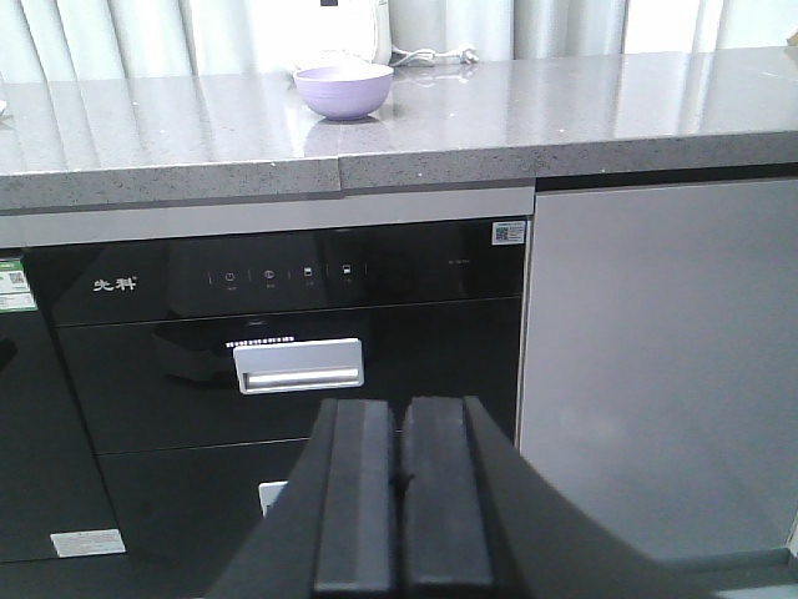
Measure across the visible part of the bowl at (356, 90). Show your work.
Actual span ≈ 11.5 cm
Edge pixels: (301, 96), (389, 87)
Span in pixels = √((389 - 301)² + (96 - 87)²) = 88 px
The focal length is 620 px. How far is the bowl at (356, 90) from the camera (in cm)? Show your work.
Distance from the camera = focal length · actual span / span in pixels = 620 · 11.5 / 88 = 81.0 cm
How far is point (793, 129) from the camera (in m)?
0.710
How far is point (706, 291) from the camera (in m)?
0.805
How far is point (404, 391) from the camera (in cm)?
84.4
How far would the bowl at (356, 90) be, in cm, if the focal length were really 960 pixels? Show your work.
Distance from the camera = focal length · actual span / span in pixels = 960 · 11.5 / 88 = 125.5 cm
